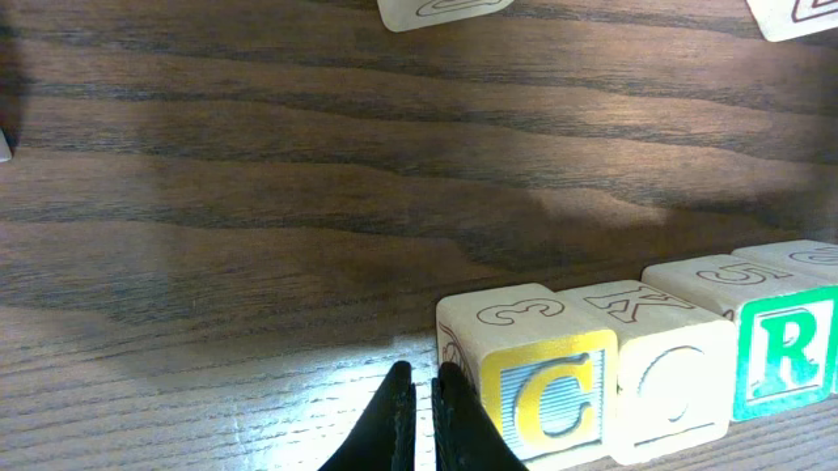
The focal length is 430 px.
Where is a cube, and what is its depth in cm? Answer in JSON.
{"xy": [676, 339], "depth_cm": 8.9}
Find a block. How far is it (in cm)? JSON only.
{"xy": [530, 348], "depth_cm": 8.3}
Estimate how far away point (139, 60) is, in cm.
8.4
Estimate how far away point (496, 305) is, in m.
0.10
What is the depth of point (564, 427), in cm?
8.7
